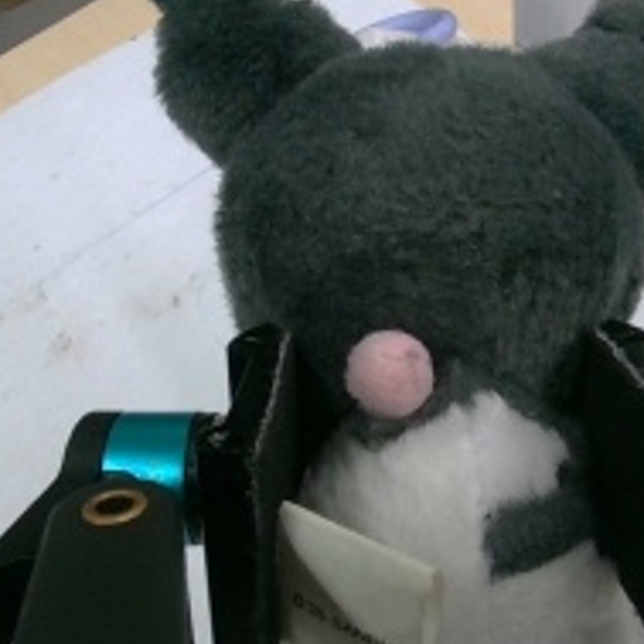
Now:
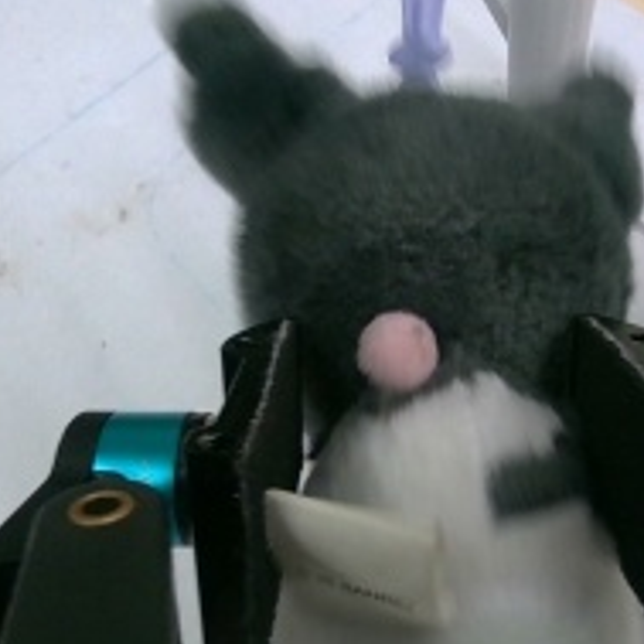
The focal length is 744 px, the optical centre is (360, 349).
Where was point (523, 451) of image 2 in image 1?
[503, 497]
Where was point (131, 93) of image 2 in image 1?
[188, 196]
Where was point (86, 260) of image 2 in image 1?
[142, 339]
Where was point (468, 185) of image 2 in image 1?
moved
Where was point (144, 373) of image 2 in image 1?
hidden
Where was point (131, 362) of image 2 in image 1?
hidden
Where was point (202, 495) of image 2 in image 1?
on the gripper
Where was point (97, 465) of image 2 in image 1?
on the gripper
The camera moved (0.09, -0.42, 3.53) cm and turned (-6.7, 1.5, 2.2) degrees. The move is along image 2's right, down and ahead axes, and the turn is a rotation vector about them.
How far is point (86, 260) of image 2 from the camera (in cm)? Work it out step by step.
In image 1: (142, 339)
Lens distortion: small
Without the rotation = (142, 339) rotated by (6.7, -1.5, -2.2) degrees = (117, 260)
Disparity in x = 117 - 86 = 31 px
Pixels from centre = 117 - 360 = -243 px
Depth = (focal length * move right - pixels from centre * move ahead) / disparity = (744 * 0.09 - (-243) * 3.53) / 31 = (66.96 - (-857.79)) / 31 = 924.75 / 31 = 29.8 cm
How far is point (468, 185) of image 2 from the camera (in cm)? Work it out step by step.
In image 1: it moved, so can't triangulate
Depth ~ 8.4 cm
